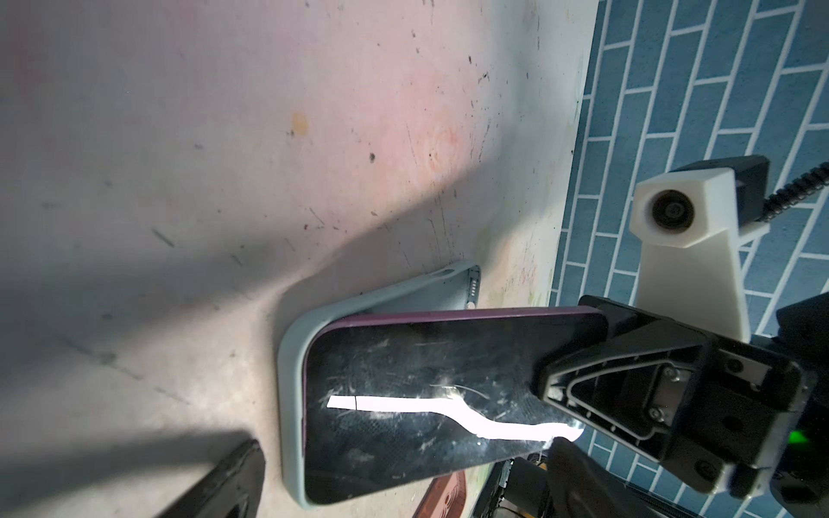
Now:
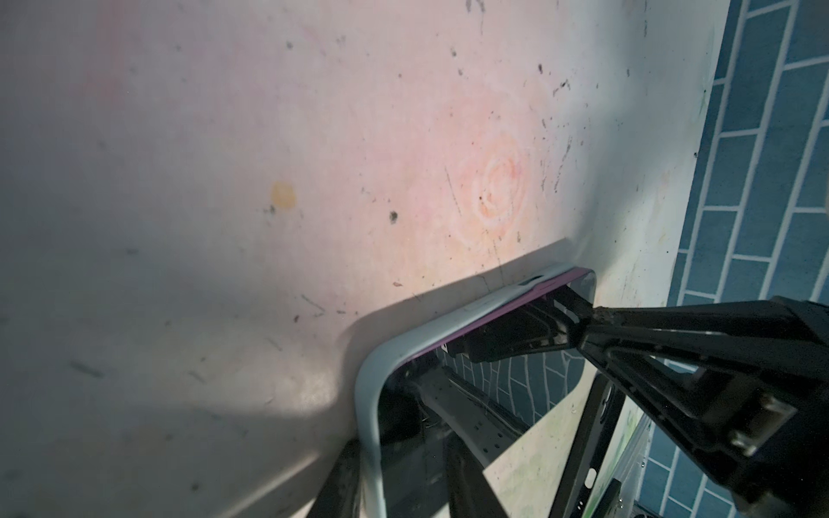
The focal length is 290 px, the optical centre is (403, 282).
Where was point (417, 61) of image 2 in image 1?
[390, 36]
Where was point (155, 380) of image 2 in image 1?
[208, 256]
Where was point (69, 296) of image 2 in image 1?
[153, 173]
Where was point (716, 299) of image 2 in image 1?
[586, 268]
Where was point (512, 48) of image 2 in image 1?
[452, 39]
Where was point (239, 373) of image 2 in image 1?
[265, 263]
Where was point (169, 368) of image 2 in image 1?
[218, 248]
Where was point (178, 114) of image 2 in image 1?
[233, 42]
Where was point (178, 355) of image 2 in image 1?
[224, 239]
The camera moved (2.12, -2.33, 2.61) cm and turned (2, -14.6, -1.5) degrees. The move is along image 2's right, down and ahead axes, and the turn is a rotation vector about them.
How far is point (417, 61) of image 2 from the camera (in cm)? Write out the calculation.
In image 1: (390, 36)
Lens distortion: small, but non-square pixels can throw off triangulation
Estimated depth ≈ 8.4 cm
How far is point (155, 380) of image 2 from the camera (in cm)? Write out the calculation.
In image 1: (208, 256)
Lens distortion: small
Corrected for the turn = (208, 256) rotated by (-2, 14.6, 1.5) degrees = (302, 265)
Parallax in x = 302 − 155 = 147 px
Pixels from centre = 302 − 403 = -101 px
Depth = (focal length × move right − pixels from centre × move ahead) ÷ parallax = (290 × 2.12 − (-101) × 2.61) ÷ 147 = (614.8 − (-263.61)) ÷ 147 = 878.41 ÷ 147 = 6.0 cm
